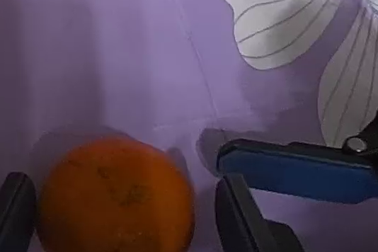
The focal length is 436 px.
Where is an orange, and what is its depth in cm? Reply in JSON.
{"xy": [116, 214], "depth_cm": 9.9}
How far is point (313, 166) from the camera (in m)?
0.130
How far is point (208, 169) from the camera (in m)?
0.157
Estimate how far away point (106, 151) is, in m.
0.111
